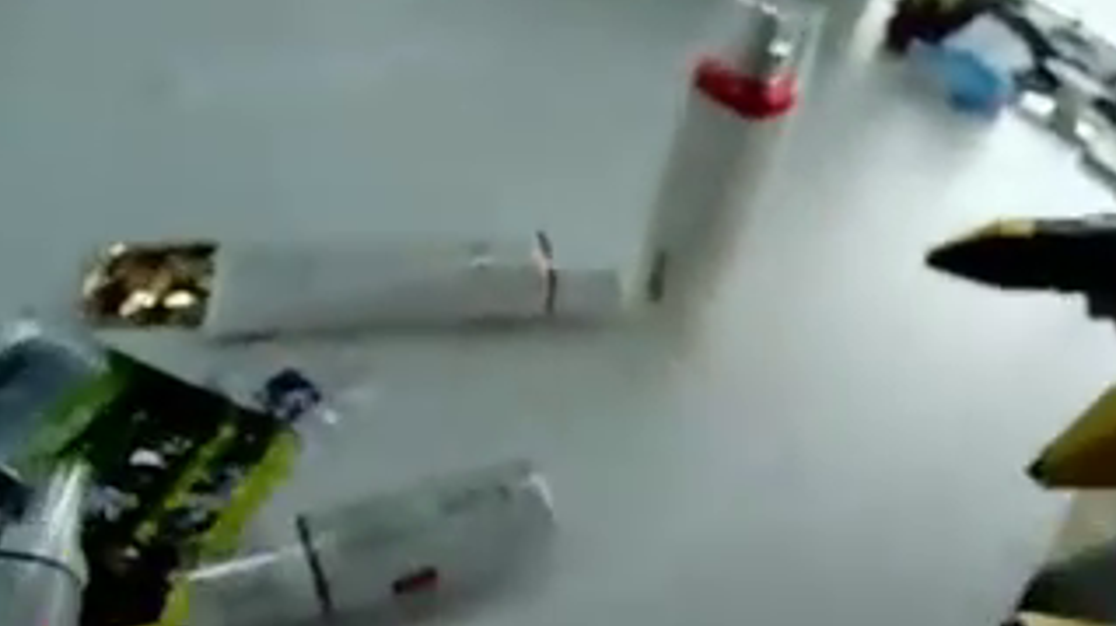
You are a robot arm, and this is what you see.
Question: Ignore everything else; how wide is the bottle located at (743, 96)?
Answer: about 4.0 centimetres

Question: Range to the bottle located at (743, 96)?
Answer: about 28.4 centimetres

